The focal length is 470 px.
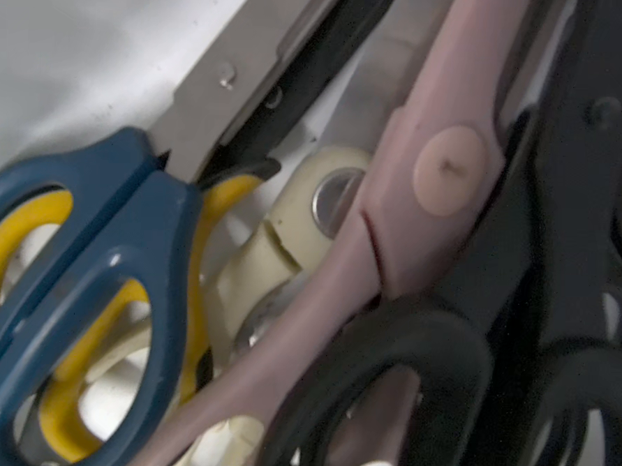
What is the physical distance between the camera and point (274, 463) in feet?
0.27

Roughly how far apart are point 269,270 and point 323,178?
0.02 meters

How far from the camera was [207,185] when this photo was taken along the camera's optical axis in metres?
0.10

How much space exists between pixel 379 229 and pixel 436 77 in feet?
0.09

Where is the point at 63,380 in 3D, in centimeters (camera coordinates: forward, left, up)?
(10.1, 5.8, -3.2)

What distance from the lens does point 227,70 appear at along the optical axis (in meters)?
0.10

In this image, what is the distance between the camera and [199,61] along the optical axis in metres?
0.10

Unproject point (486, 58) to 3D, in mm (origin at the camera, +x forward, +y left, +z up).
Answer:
(89, -30, 28)

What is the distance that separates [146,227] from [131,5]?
4.4cm

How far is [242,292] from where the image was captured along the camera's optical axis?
10.2cm

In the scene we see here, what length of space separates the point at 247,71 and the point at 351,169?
2.8cm

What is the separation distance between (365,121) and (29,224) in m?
0.08

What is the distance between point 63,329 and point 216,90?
0.06 meters

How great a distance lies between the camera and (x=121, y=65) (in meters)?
0.10

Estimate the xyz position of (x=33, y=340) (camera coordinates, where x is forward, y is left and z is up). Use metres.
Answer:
(0.089, 0.058, -0.021)

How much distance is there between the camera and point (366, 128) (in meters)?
0.10

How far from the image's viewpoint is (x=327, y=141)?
10.3 centimetres

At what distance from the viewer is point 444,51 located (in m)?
0.09
